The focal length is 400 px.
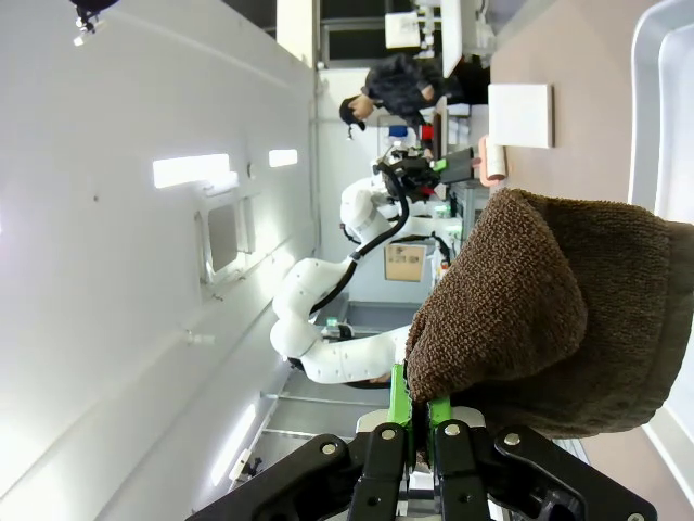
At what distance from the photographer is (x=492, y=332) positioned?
0.105 meters

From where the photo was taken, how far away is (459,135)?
500.3 cm

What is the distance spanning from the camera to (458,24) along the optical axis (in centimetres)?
145.9

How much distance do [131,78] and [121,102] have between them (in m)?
0.179

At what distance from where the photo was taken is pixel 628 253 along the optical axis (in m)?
0.105

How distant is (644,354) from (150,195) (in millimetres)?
2457

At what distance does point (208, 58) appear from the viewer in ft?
8.861

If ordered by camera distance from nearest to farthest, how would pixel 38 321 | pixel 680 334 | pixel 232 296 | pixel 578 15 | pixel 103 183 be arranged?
1. pixel 680 334
2. pixel 578 15
3. pixel 38 321
4. pixel 103 183
5. pixel 232 296

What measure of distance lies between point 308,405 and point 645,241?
4.376 m

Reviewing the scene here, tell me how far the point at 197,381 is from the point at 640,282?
2980 mm

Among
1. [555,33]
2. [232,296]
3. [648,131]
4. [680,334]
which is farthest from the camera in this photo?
[232,296]

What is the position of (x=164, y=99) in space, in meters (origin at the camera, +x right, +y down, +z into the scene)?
(-1.132, -1.108, 2.197)

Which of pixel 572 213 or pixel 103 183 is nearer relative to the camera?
pixel 572 213

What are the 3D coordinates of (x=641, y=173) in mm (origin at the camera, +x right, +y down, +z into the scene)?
(277, -92, 283)

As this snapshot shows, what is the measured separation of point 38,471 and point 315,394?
3400 mm

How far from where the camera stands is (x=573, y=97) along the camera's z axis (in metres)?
0.448

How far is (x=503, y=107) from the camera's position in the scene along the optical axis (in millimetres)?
574

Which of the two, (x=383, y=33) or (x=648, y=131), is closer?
(x=648, y=131)

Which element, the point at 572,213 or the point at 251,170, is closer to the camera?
the point at 572,213

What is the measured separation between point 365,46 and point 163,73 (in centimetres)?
451.0

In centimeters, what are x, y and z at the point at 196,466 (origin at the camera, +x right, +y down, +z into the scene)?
(-107.2, 143.7, 257.0)

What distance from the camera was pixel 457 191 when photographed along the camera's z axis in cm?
251.4

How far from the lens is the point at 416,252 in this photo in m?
3.246
